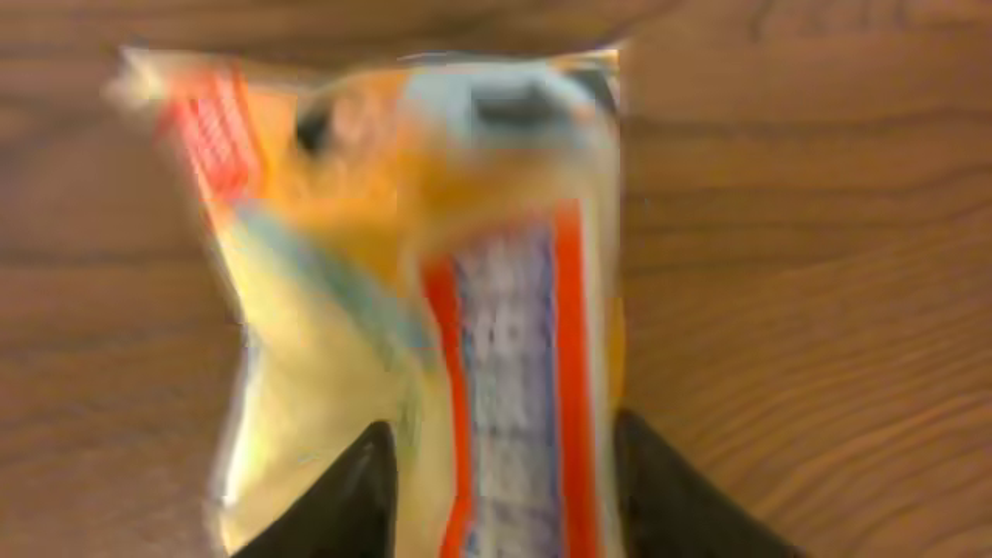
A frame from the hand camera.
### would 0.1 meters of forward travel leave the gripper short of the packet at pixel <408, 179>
no

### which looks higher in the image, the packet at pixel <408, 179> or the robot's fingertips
the packet at pixel <408, 179>

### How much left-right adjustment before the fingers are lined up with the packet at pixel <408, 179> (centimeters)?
2.6 centimeters to the left

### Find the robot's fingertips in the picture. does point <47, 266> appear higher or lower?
higher

